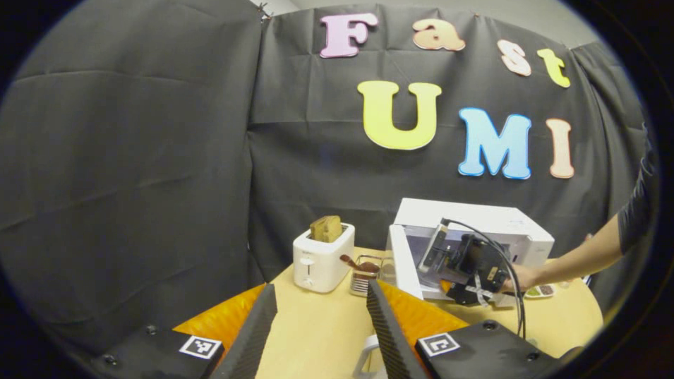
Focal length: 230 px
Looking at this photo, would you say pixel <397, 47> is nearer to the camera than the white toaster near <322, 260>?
No.
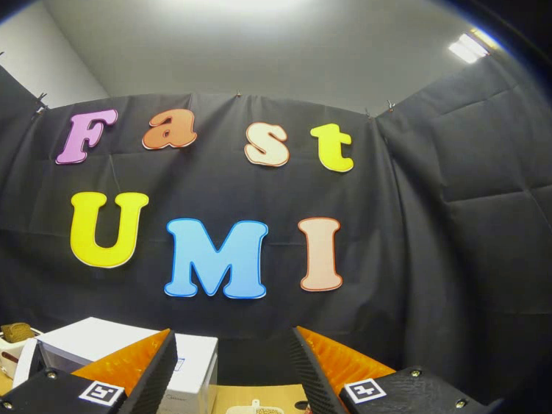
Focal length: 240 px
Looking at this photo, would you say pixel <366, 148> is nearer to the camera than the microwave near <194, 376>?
No.
